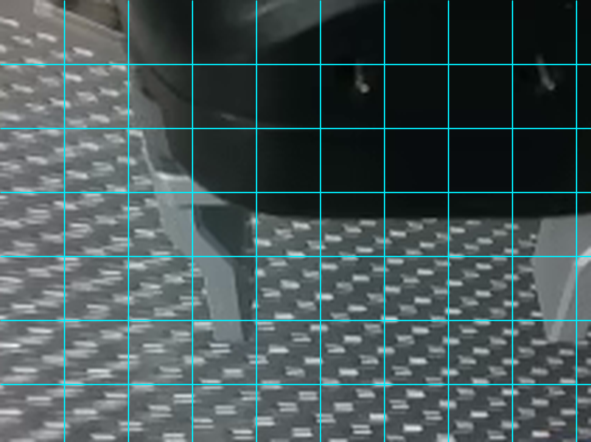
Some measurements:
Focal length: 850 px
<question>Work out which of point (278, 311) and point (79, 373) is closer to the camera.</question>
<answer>That's point (79, 373).</answer>
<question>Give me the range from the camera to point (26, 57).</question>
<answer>It's roughly 46.3 centimetres from the lens.</answer>
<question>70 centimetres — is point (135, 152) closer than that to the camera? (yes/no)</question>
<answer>yes</answer>
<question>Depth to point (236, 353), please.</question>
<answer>Depth: 41.4 centimetres.</answer>
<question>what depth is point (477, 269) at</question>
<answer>Roughly 50.8 centimetres.</answer>
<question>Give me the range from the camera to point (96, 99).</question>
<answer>Roughly 46.6 centimetres from the viewpoint.</answer>
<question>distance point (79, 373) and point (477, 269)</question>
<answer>About 24.6 centimetres apart.</answer>
